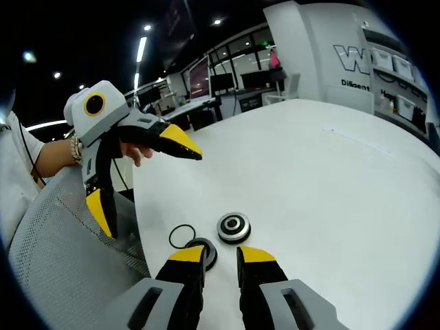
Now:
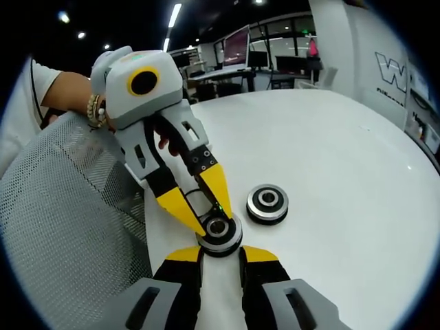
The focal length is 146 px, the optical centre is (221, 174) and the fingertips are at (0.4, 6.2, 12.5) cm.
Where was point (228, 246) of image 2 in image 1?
[207, 263]
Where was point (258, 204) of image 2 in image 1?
[225, 230]
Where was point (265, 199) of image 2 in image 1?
[230, 225]
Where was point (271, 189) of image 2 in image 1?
[234, 216]
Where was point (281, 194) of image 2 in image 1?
[242, 218]
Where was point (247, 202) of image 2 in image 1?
[217, 229]
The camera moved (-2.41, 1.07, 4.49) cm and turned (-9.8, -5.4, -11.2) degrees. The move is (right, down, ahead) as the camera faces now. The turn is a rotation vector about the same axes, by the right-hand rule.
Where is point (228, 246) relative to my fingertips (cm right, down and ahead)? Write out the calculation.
Same point in image 1: (207, 263)
Lens distortion: too large to triangulate
Depth by eye: about 10.9 cm
Right of the camera: about 0.5 cm
Down from the camera: about 5.9 cm
Offset = (right, down, depth) - fingertips = (0.5, 5.9, 10.9) - (0.4, 6.2, 12.5) = (0.1, -0.3, -1.6) cm
Would closing now pinch that exact spot? yes
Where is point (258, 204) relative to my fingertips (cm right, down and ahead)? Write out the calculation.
Same point in image 1: (225, 230)
Lens distortion: small
With the camera's turn undone = (225, 230) rotated by (9.8, 5.4, 11.2) degrees = (230, 204)
Disparity in x = 230 - 258 = -28 px
Pixels from centre = 230 - 221 = 9 px
Depth = (focal length * move right - pixels from centre * move ahead) / disparity = (146 * (-2.41) - 9 * 4.49) / (-28) = (-351.86 - 40.41) / (-28) = -392.27 / (-28) = 14.0 cm
Right of the camera: about 3.7 cm
Down from the camera: about 3.0 cm
Offset = (right, down, depth) - fingertips = (3.7, 3.0, 14.0) - (0.4, 6.2, 12.5) = (3.3, -3.2, 1.5) cm
Would closing now pinch that exact spot? no
